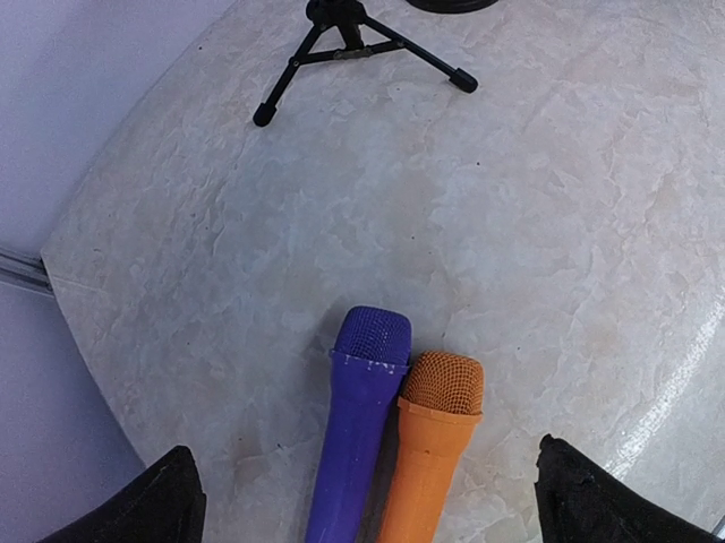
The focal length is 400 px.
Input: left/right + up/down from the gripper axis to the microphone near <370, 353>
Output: right by 0.3 centimeters and down by 4.8 centimeters
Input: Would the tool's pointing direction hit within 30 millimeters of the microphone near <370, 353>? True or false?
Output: false
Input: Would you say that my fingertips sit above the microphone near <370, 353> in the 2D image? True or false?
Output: false
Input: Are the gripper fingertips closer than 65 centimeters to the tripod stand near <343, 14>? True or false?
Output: true
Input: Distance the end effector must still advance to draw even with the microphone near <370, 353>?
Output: roughly 11.2 centimeters
